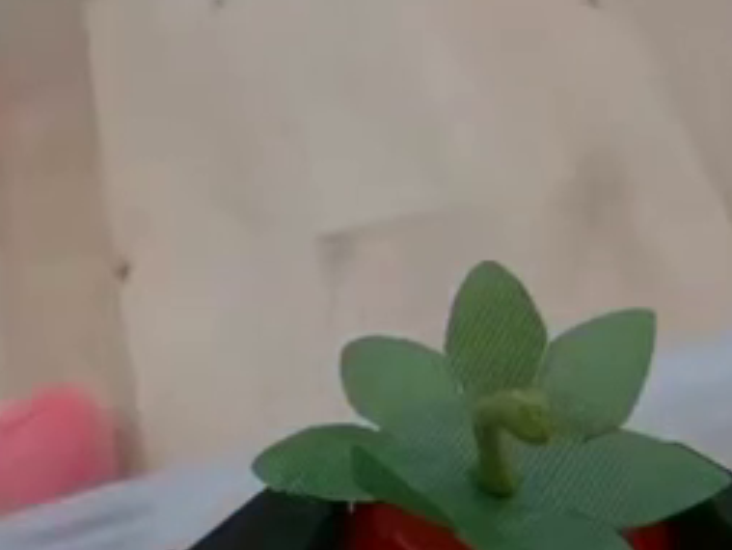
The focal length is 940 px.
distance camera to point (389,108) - 9 in
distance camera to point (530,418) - 3 in
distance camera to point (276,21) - 10 in
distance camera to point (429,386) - 4 in
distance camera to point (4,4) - 11 in
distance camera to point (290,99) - 10 in
